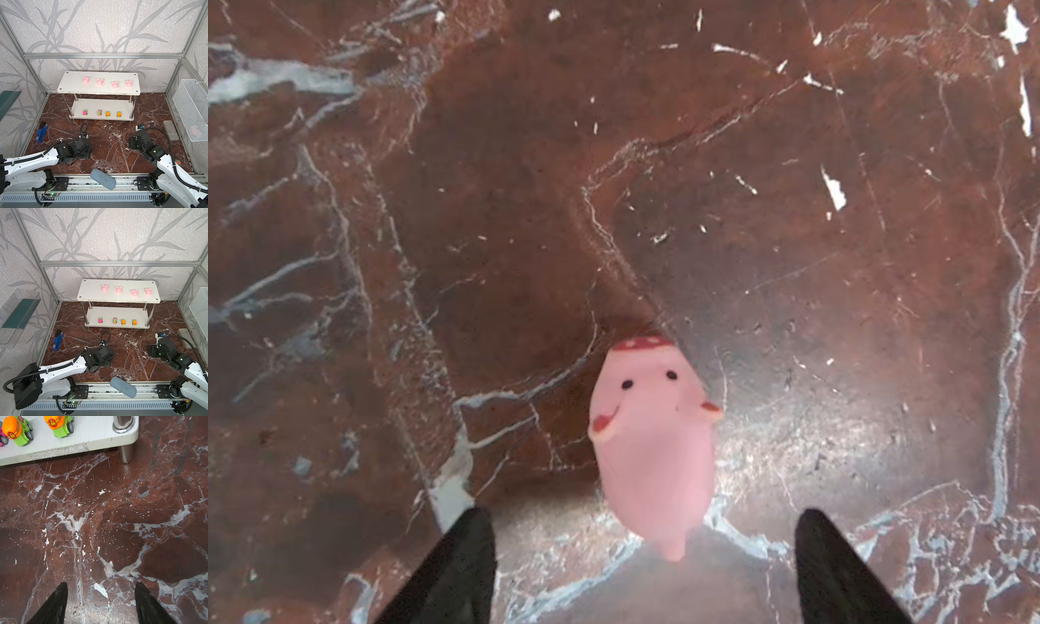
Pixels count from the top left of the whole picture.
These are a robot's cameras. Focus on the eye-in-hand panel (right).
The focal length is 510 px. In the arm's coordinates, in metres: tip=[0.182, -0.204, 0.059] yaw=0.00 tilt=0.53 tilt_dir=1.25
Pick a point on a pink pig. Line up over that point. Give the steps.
Pink pig: at (653, 444)
Spot straight below the gripper: (624, 481)
Gap right in the picture ≈ 0.007 m
Gap up in the picture ≈ 0.009 m
Picture right, in the arm's axes = (cos(yaw), sin(yaw)) = (cos(0.00), sin(0.00)) = (1.000, 0.000)
Picture up, in the arm's axes = (-sin(yaw), cos(yaw)) = (0.000, 1.000)
Move = gap right × picture right + gap up × picture up = 0.007 × (1.000, 0.000) + 0.009 × (0.000, 1.000) = (0.007, 0.009) m
Goal = tip + move = (0.182, -0.204) + (0.007, 0.009) = (0.189, -0.195) m
Distance to move = √(0.007² + 0.009²) = 0.011 m
Lined up already (within 0.02 m)? 0.011 < 0.02, so yes
